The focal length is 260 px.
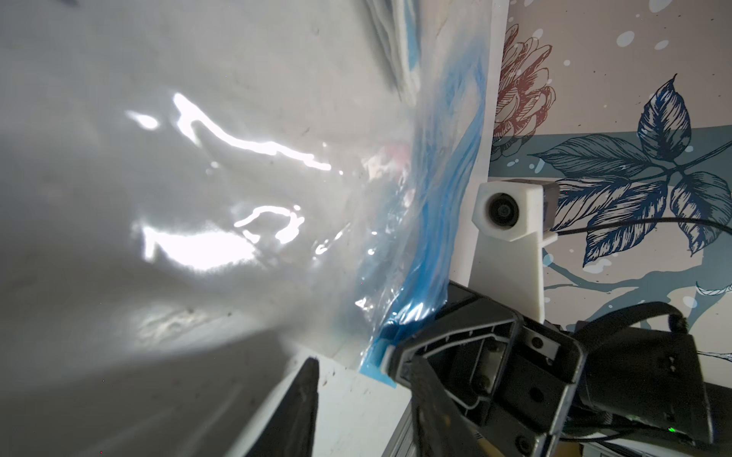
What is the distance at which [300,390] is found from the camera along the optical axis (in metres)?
0.08

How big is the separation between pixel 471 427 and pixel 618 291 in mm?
573

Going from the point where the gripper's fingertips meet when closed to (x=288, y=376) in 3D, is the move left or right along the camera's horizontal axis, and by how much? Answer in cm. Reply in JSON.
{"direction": "left", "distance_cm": 2.9}

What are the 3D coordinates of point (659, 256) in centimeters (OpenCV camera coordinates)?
(54.1, 5.7, 46.9)

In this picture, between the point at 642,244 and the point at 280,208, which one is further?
the point at 642,244

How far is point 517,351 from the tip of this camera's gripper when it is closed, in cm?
10.9

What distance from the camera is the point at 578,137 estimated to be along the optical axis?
51.5 cm

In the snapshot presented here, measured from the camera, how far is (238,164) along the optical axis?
2.70 inches

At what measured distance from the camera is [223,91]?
6.2 cm

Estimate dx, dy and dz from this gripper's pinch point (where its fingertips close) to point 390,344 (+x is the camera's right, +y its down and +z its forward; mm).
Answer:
(13, 8, 37)

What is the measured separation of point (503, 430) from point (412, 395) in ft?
0.29

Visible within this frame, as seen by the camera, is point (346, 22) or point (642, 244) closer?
point (346, 22)

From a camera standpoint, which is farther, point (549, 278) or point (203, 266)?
point (549, 278)

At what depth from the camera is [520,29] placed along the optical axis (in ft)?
1.82

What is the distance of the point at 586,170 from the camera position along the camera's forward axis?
0.51 metres

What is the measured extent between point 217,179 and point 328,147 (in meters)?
0.04

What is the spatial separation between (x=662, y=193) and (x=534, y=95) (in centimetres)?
28.3

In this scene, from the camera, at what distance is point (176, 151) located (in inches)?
2.21

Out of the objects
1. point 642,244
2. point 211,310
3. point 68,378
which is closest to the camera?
point 68,378

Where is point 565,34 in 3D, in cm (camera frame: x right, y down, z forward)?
(40.2, -35.4, 51.2)

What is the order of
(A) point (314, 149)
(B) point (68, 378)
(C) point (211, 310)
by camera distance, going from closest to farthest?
(B) point (68, 378)
(C) point (211, 310)
(A) point (314, 149)

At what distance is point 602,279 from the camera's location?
1.707 ft

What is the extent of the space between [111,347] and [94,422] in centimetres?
1.4

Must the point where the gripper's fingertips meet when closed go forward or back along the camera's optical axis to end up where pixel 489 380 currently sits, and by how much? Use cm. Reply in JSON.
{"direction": "forward", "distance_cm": 5.2}

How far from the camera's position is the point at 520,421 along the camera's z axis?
0.14 meters

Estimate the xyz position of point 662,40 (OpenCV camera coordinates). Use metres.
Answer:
(0.510, -0.294, 0.438)

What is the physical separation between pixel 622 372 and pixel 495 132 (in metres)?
0.55
